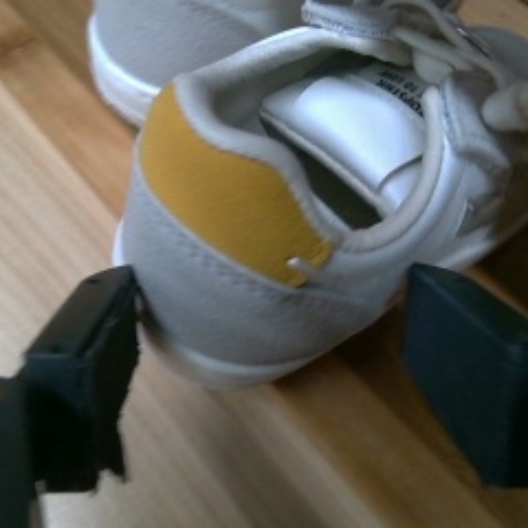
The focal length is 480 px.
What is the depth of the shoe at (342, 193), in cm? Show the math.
True size: about 5.7 cm
Edge pixels: (253, 47), (399, 287)
Size in pixels = sqrt((399 - 253)^2 + (287 - 47)^2) = 281 px
Depth = focal length * true size / size in pixels = 480 * 5.7 / 281 = 9.7 cm
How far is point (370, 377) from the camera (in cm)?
13.8
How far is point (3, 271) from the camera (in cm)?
14.4
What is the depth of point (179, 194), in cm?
8.1
